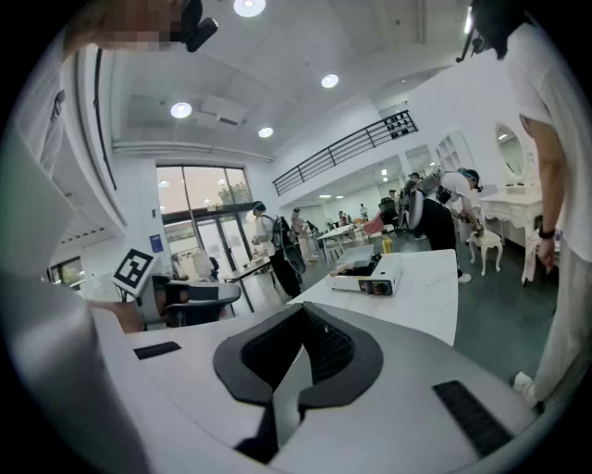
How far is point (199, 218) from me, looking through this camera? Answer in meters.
3.82 m.
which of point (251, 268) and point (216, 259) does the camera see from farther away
Point (216, 259).
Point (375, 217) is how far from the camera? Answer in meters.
3.68 m.
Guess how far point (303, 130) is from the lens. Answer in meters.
4.70 m.
